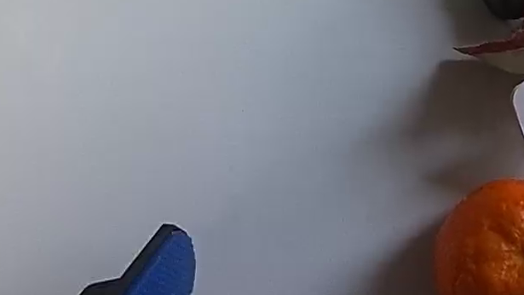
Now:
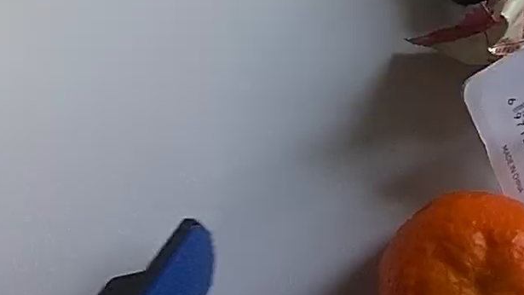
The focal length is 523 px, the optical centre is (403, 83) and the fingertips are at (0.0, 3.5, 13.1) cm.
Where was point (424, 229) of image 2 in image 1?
[480, 207]
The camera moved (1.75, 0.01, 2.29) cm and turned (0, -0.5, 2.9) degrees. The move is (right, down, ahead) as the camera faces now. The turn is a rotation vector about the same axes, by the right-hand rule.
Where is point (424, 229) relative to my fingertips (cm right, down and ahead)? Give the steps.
Match in image 1: (480, 207)
Lens distortion: small
Without the rotation = (480, 207) rotated by (0, 0.5, -2.9) degrees = (491, 203)
Parallax in x = 491 - 424 = 67 px
Pixels from centre = 491 - 403 = 88 px
Depth = (focal length * move right - pixels from centre * move ahead) / parallax = (523 * 1.75 - 88 * 2.29) / 67 = (915.25 - 201.52) / 67 = 713.73 / 67 = 10.7 cm
Right of the camera = (x - centre x) * depth / focal length = (424 - 403) * 10.7 / 523 = 0.4 cm
Down from the camera = (y - centre y) * depth / focal length = (229 - 83) * 10.7 / 523 = 3.0 cm
Offset = (right, down, depth) - fingertips = (0.4, 3.0, 10.7) - (0.0, 3.5, 13.1) = (0.4, -0.5, -2.4) cm
Between the fingers? maybe
